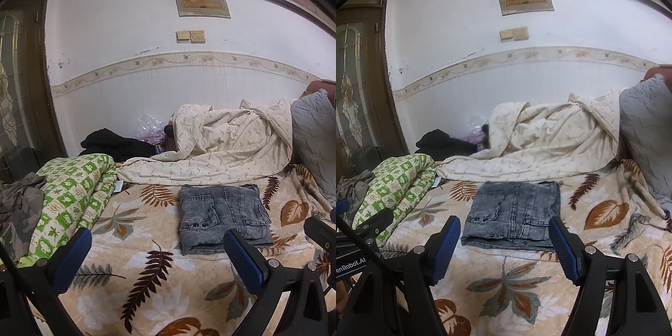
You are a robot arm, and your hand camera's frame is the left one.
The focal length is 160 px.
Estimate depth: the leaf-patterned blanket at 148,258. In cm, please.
Relative to the camera, the leaf-patterned blanket at 148,258 sits at a depth of 31.8 cm.
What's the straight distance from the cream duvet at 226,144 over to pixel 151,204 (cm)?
The 3D distance between the cream duvet at 226,144 and pixel 151,204 comes to 42.1 cm.
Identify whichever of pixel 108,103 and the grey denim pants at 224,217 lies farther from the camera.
Between pixel 108,103 and the grey denim pants at 224,217, the greater distance from the camera belongs to pixel 108,103.
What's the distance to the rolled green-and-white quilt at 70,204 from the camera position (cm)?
The z-distance from the camera to the rolled green-and-white quilt at 70,204 is 32.9 cm.
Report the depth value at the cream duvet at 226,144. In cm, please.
Seen from the camera, the cream duvet at 226,144 lies at a depth of 67.4 cm.
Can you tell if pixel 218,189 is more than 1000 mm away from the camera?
No.
